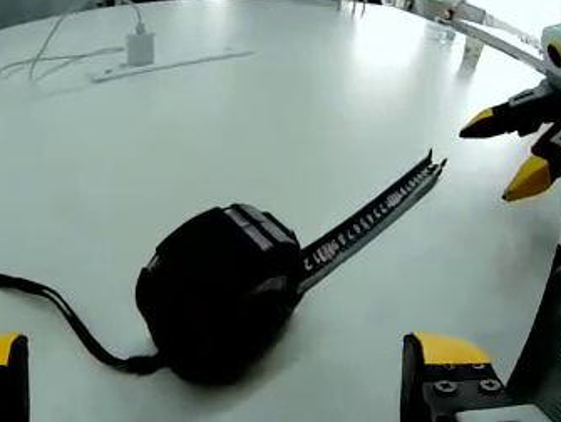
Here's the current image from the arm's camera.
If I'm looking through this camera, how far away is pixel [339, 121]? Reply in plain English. About 17.5 in.
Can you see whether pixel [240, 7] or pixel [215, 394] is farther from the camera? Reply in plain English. Pixel [240, 7] is further.
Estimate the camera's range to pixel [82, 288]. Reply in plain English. I'd say 8.1 in.
